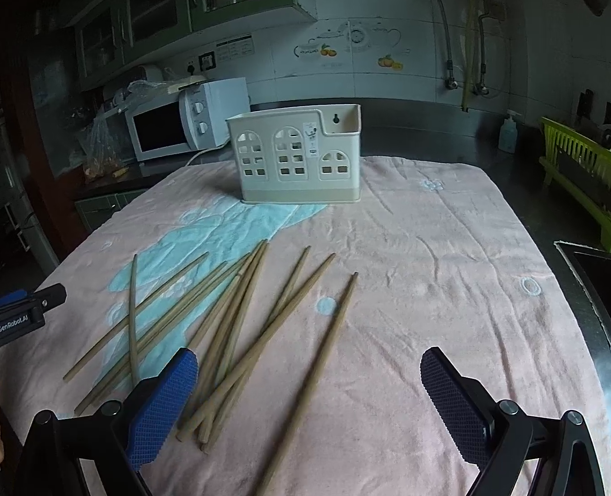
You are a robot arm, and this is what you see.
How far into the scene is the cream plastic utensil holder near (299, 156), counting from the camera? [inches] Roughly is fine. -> 15
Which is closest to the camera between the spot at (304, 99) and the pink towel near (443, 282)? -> pink towel near (443, 282)
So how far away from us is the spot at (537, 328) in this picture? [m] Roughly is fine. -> 0.19
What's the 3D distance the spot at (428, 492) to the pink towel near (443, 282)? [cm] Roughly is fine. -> 20
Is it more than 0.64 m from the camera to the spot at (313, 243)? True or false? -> false
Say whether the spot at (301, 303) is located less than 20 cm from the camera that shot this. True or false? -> false
